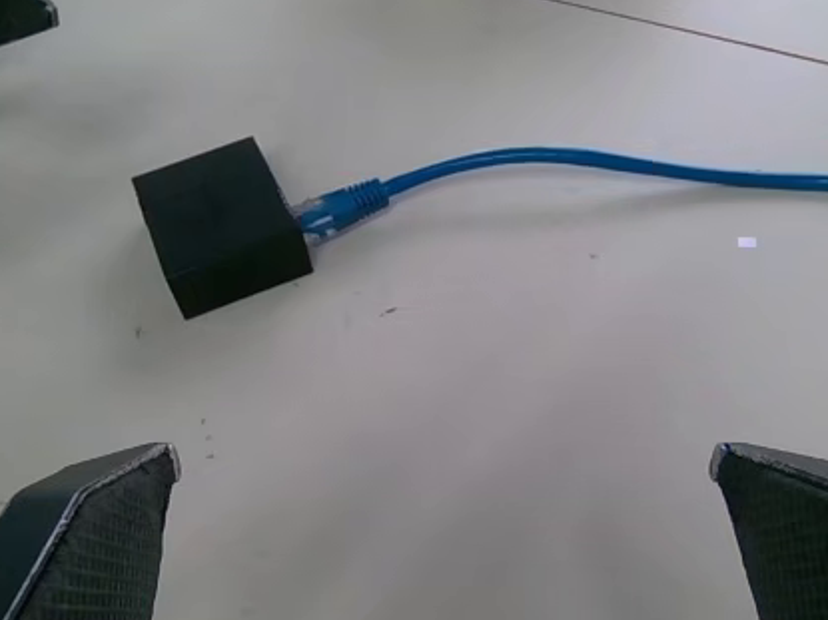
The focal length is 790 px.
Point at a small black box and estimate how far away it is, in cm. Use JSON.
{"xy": [222, 226], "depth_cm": 23.8}
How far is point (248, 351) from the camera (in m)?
0.226
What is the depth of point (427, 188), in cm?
25.2
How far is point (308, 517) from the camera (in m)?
0.186
